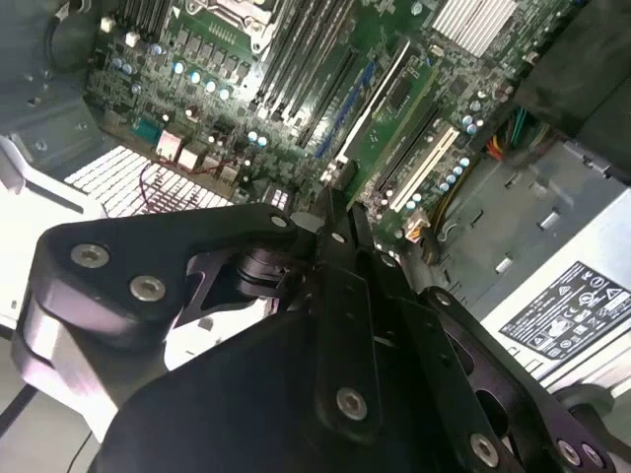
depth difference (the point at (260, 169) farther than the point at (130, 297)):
29.2 centimetres
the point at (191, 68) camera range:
32.1 centimetres
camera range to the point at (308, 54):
30.7 centimetres
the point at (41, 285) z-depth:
6.9 centimetres
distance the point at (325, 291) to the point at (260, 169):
28.6 centimetres
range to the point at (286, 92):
32.2 centimetres
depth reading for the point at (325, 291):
9.1 centimetres
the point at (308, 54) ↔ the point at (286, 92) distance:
3.4 centimetres
